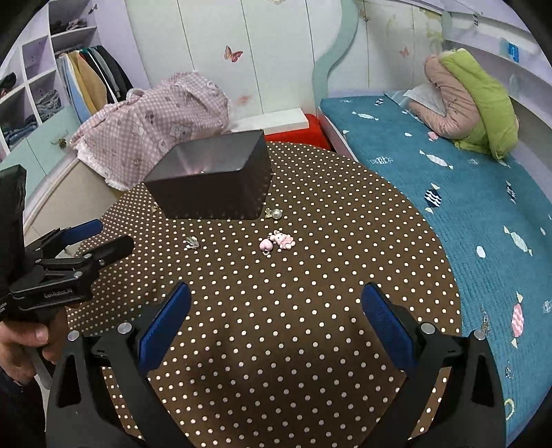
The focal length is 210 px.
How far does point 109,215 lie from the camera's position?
319 mm

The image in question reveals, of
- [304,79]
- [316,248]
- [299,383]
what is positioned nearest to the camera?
[299,383]

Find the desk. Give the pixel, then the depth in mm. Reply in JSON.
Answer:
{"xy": [311, 345], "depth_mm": 142}

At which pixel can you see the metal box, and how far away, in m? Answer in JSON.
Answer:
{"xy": [214, 193], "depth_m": 0.219}

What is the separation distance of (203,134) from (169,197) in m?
0.938

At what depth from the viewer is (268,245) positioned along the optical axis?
20.3cm

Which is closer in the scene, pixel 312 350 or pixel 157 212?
pixel 312 350

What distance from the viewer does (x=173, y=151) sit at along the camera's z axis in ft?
0.906

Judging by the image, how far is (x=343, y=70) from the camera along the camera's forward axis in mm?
1123

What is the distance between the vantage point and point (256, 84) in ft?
3.996

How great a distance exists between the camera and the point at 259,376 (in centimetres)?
13.1

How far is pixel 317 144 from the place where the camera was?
122.0 centimetres

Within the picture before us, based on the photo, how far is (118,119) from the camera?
23.91 inches

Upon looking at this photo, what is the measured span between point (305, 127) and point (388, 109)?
574mm

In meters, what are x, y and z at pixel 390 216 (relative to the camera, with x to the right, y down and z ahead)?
(0.125, -0.009, 0.209)

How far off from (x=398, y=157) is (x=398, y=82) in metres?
0.989

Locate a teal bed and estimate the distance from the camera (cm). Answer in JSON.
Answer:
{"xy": [449, 193], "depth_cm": 56.4}

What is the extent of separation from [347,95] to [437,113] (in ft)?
2.239

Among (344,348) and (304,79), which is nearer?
(344,348)

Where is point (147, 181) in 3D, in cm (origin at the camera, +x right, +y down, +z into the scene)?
(-15.6, -5.2, 22.2)
